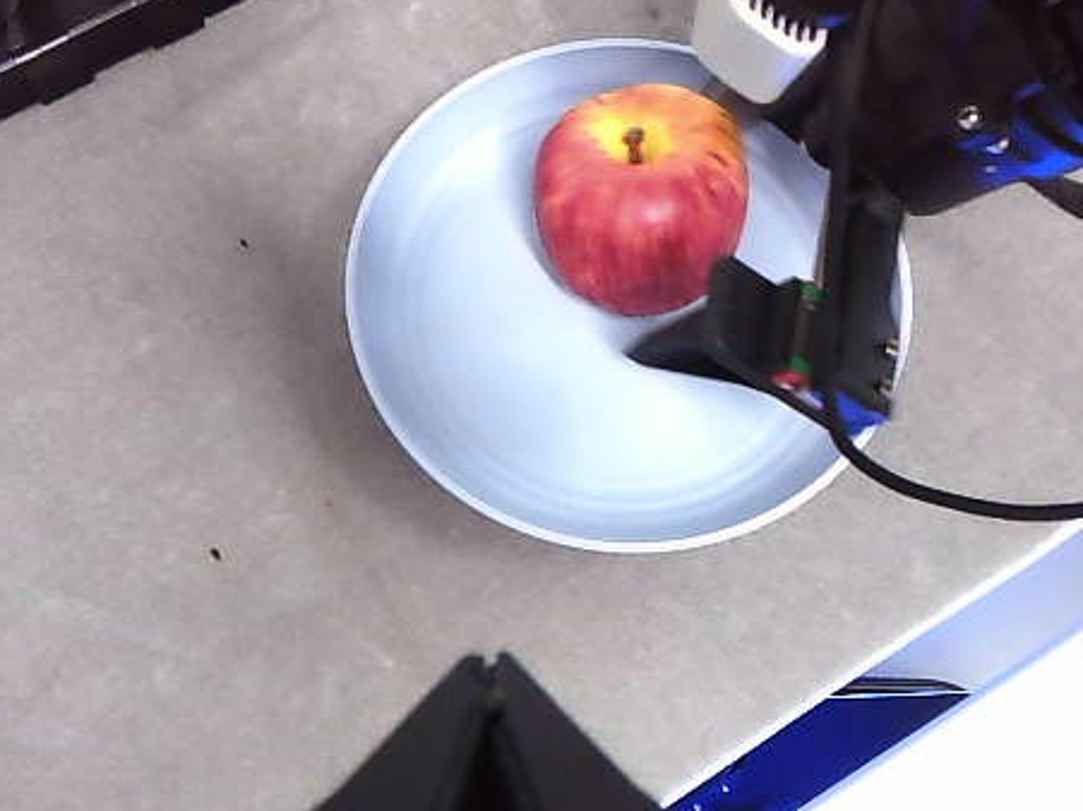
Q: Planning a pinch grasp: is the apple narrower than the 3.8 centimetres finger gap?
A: No
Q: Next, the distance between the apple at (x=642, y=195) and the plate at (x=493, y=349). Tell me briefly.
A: About 7.5 centimetres, straight-line.
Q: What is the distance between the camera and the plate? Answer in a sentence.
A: It's about 39.7 centimetres away.
